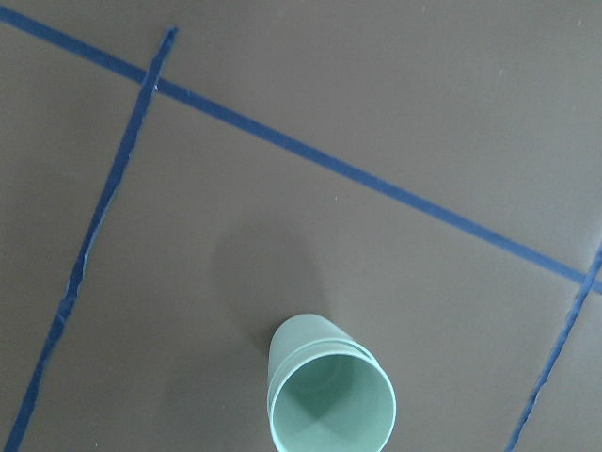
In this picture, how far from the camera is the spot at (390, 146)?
approx. 37.4 centimeters

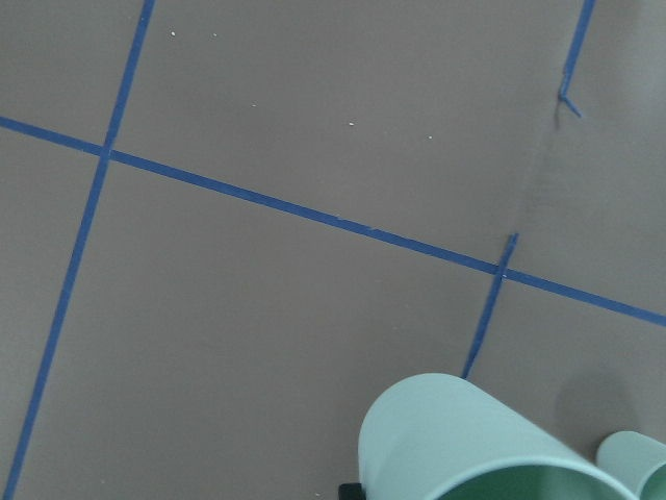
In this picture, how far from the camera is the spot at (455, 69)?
approx. 45.8 centimeters

